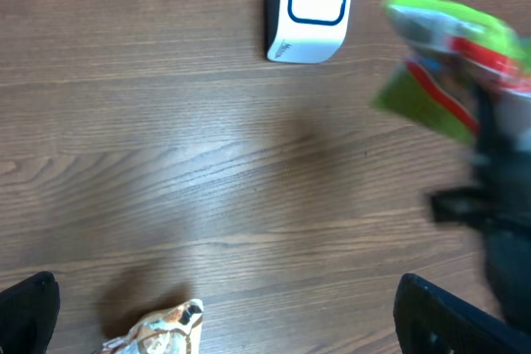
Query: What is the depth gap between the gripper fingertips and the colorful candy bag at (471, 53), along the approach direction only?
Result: About 5.6 inches along the axis.
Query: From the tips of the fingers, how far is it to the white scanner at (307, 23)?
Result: Roughly 14.6 inches.
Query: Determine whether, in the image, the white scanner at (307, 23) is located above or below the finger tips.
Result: In the image, the white scanner at (307, 23) is above the finger tips.
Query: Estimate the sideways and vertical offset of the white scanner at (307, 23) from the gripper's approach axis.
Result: Go 3.9 inches right and 2.8 inches up.
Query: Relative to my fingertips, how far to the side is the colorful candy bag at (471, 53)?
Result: 6.2 inches right, more or less.
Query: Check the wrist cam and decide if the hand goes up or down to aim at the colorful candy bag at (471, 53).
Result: Up, in its own frame.
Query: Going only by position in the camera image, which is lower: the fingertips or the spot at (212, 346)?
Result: The spot at (212, 346) is lower in the camera image.
